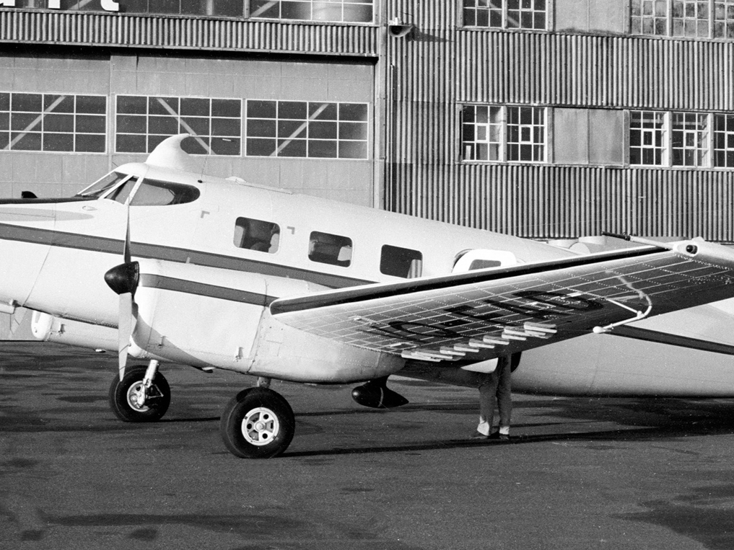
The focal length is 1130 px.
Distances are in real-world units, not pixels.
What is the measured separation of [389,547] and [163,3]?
30.8m

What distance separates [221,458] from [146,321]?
1.70 metres

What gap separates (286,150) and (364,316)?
24.6 m

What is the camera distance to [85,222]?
1341 centimetres

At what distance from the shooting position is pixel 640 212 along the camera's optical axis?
3683 cm

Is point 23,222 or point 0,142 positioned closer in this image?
point 23,222

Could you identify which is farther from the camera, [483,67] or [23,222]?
[483,67]

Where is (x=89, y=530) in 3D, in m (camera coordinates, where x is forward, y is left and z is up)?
(8.62, 2.09, -1.93)

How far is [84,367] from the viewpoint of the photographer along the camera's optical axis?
26.8 m

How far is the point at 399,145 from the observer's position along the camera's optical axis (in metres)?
36.5

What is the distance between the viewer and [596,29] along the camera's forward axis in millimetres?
37213

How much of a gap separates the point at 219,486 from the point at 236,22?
27500mm

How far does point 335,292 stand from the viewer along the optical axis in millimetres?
12166

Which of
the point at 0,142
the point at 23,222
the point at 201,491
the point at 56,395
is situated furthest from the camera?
the point at 0,142

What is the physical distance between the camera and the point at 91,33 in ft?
118

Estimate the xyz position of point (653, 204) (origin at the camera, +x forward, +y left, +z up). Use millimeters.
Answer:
(36873, -9418, 2333)

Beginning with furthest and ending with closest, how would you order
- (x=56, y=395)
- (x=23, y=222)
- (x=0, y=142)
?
(x=0, y=142), (x=56, y=395), (x=23, y=222)

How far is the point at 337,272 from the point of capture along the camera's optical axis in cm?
1372

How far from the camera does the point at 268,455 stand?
12384 mm

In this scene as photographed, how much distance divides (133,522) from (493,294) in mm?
4528

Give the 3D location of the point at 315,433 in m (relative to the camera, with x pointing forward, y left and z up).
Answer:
(14.94, 0.67, -2.09)

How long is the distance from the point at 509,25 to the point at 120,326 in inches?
1059
